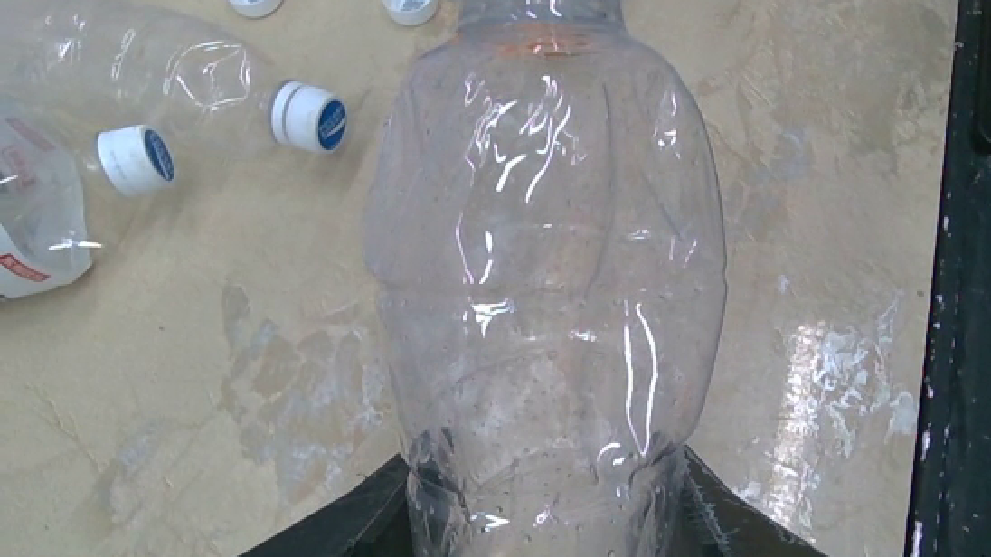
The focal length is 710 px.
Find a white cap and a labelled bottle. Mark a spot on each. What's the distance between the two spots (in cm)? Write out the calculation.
White cap: at (308, 118), depth ≈ 32.7 cm
Labelled bottle: at (85, 55), depth ≈ 32.9 cm
Gap across the image ≈ 11.1 cm
Depth gap = 32.9 - 32.7 = 0.2 cm
Distance = √(gap across the image² + depth gap²) = √(11.1² + 0.2²) = 11.1 cm
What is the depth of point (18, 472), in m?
0.316
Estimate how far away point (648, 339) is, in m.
0.094
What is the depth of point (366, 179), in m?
0.366
